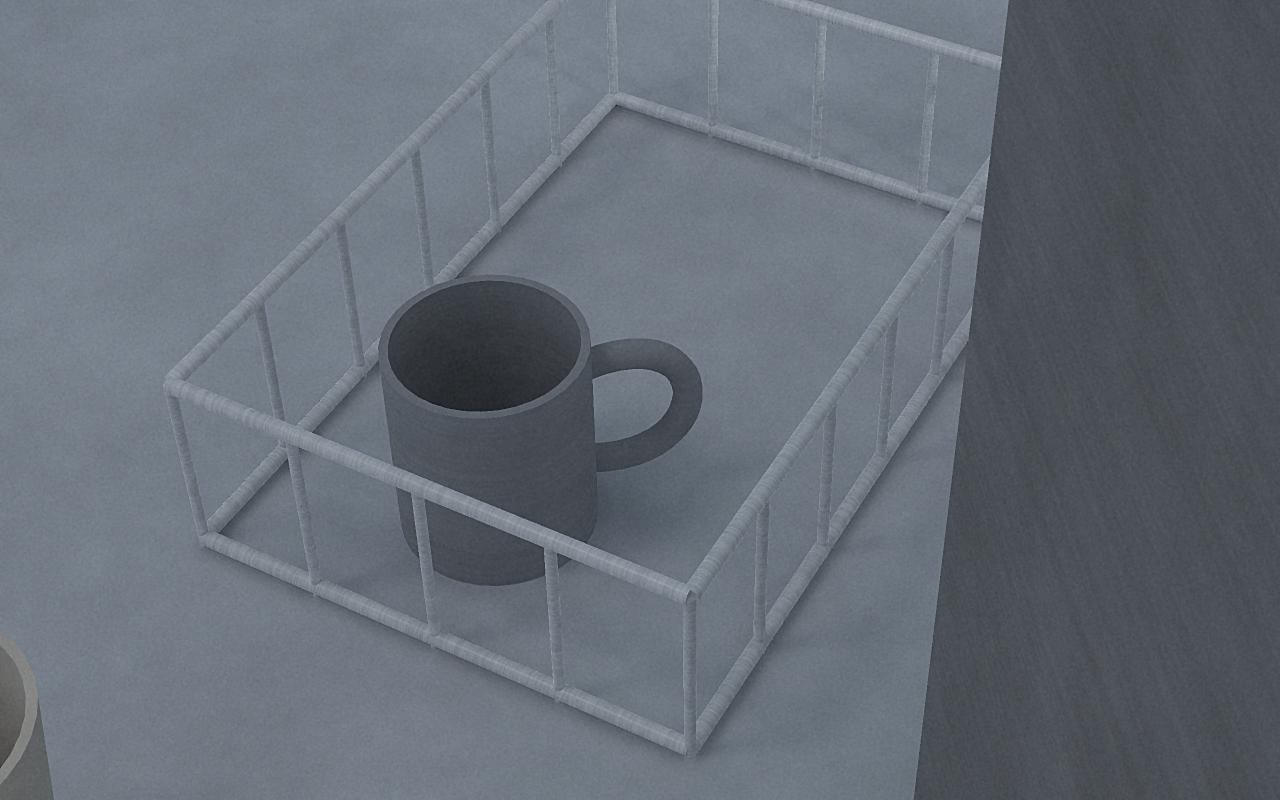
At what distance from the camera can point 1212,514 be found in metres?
0.34

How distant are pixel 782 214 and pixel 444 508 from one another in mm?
223

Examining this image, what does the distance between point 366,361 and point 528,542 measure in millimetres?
118

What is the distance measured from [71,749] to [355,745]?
8.7 cm

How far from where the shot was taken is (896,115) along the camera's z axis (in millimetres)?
895

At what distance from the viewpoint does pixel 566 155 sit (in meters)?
0.87

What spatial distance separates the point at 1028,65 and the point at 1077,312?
0.168 ft

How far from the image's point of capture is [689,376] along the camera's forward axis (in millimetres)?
707

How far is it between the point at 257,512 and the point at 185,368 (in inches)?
3.04

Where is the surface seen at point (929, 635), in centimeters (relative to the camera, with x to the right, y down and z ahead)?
(9.2, 7.5, 69.8)

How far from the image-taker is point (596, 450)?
727 mm

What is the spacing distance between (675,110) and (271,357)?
0.778 feet

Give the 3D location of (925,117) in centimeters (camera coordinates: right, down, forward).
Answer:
(10.8, -10.6, 82.5)

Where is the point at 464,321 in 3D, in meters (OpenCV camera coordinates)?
(-0.058, -0.026, 0.719)

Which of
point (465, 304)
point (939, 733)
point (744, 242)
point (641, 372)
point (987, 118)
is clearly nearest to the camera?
point (939, 733)

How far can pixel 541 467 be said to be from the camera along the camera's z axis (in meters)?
0.68

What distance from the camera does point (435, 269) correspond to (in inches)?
32.70

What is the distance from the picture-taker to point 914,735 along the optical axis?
67.0 centimetres

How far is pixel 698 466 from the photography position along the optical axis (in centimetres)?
75.4

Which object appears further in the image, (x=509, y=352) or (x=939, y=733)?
(x=509, y=352)

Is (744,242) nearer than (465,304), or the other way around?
(465,304)

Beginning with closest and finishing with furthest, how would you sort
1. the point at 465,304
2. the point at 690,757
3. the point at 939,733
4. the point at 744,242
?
the point at 939,733, the point at 690,757, the point at 465,304, the point at 744,242

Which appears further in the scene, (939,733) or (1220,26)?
(939,733)
